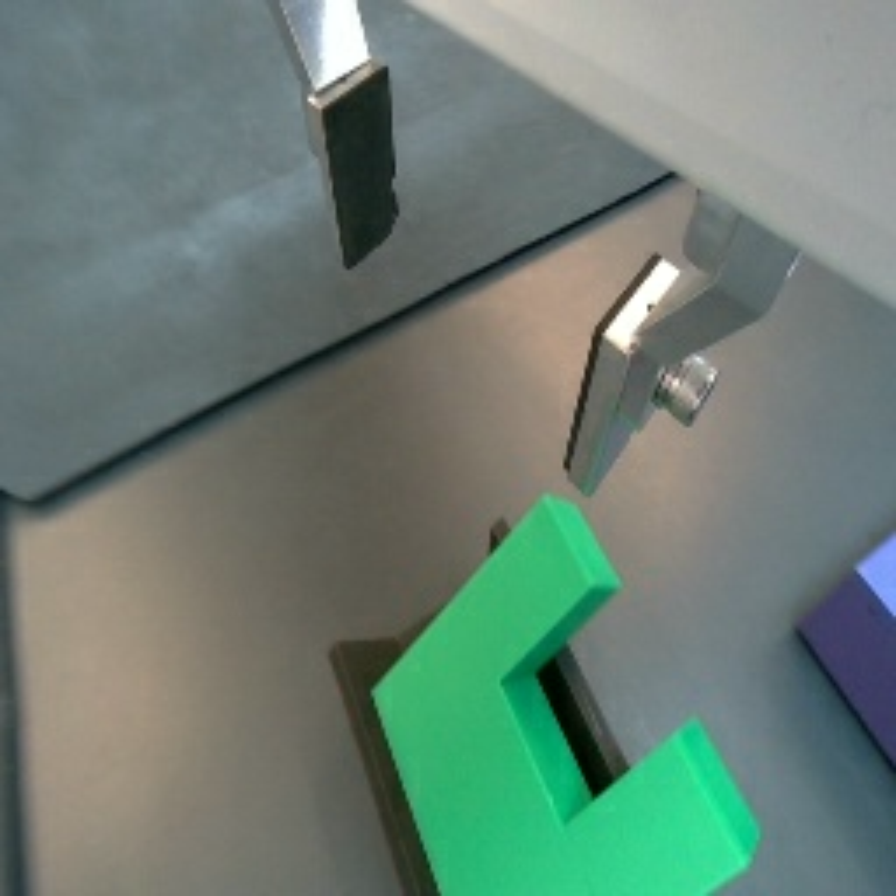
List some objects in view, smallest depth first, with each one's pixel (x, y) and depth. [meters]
1. green U-shaped block: [495, 785], 0.192 m
2. purple block: [852, 631], 0.235 m
3. dark gray mat: [180, 610], 0.280 m
4. dark gray mat: [166, 232], 0.309 m

